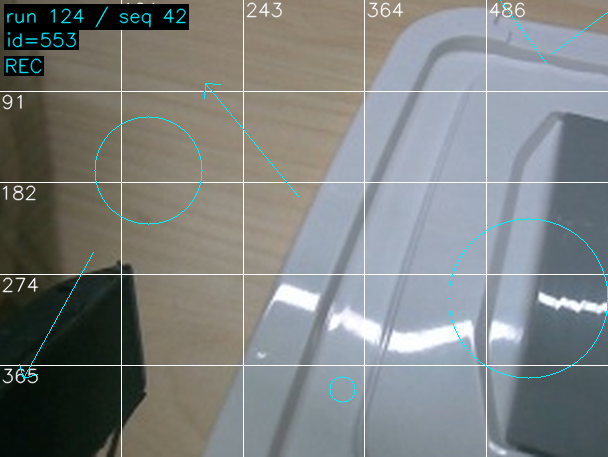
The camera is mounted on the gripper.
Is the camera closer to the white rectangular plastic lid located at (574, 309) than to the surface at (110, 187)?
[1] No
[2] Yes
[2] Yes
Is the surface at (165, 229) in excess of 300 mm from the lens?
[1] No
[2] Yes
[1] No
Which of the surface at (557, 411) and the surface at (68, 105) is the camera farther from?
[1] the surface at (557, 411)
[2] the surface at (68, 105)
[2] the surface at (68, 105)
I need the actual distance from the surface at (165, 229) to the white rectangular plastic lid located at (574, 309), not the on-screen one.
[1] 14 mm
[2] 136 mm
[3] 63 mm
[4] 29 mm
[2] 136 mm
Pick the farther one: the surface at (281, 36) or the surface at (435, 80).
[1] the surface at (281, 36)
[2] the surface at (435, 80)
[1] the surface at (281, 36)
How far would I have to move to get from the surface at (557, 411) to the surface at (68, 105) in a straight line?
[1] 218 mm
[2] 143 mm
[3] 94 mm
[1] 218 mm
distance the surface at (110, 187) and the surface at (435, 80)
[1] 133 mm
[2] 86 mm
[1] 133 mm
